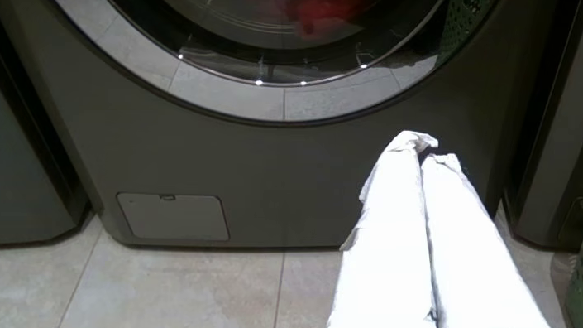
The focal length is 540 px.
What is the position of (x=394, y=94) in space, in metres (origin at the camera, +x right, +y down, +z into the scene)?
(0.134, -0.090, 0.700)

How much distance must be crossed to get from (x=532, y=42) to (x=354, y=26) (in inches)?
8.82

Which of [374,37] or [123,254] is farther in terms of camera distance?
[123,254]

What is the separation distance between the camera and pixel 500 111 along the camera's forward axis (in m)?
0.715

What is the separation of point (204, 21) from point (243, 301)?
437 millimetres

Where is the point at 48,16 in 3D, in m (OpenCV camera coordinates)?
(-0.269, -0.164, 0.662)

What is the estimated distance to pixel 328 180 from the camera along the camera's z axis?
807 millimetres

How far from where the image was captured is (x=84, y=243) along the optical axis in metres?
0.978

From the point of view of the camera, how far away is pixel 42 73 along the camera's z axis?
2.354 ft

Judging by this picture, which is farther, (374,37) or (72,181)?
(72,181)

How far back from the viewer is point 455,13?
0.624 meters

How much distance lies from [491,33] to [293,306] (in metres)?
0.500

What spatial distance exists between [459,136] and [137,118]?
1.434 ft

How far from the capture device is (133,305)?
0.884 m

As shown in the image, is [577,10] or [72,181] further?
[72,181]

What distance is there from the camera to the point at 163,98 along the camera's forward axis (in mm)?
728

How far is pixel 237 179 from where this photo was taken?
32.10 inches

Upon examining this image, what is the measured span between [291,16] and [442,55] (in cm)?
18.9

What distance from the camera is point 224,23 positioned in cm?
66.1

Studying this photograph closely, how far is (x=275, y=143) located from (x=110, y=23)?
247mm

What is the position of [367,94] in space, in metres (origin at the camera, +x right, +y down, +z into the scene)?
(0.100, -0.090, 0.706)
